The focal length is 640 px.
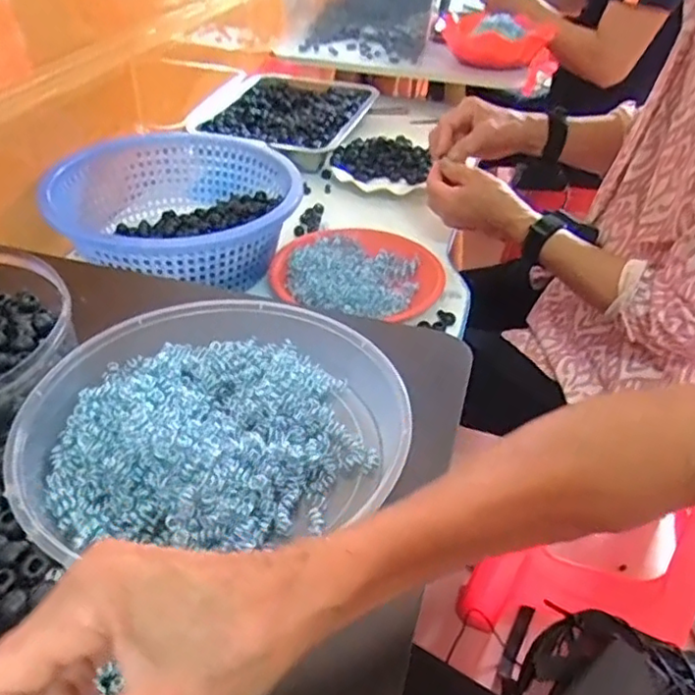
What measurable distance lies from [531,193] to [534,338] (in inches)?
10.04

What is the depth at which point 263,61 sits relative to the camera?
1.330m

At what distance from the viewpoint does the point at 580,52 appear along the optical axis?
1.325 m

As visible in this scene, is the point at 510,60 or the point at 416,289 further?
the point at 510,60

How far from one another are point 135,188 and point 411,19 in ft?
3.064

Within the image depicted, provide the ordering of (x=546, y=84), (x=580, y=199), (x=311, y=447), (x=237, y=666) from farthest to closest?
(x=546, y=84), (x=580, y=199), (x=311, y=447), (x=237, y=666)

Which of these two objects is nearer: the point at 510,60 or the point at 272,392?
the point at 272,392

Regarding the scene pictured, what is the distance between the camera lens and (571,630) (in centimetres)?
76.9

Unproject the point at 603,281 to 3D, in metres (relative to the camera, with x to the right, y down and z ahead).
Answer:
(0.271, -0.070, 0.683)

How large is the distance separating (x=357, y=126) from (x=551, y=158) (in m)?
0.469

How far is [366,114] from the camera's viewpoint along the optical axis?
48.67 inches

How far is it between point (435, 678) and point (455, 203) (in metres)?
0.513

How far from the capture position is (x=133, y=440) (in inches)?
14.69

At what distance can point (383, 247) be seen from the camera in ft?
2.627

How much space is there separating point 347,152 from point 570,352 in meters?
0.465

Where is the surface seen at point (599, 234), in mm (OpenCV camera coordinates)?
(296, -133, 759)

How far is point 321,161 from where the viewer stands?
39.47 inches

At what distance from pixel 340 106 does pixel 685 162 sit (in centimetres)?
61.9

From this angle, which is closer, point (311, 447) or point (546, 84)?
point (311, 447)

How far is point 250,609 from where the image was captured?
0.743ft

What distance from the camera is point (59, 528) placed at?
14.11 inches

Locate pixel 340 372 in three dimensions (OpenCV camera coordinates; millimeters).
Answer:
(-5, 18, 473)

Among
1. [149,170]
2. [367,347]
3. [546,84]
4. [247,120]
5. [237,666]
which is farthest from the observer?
[546,84]
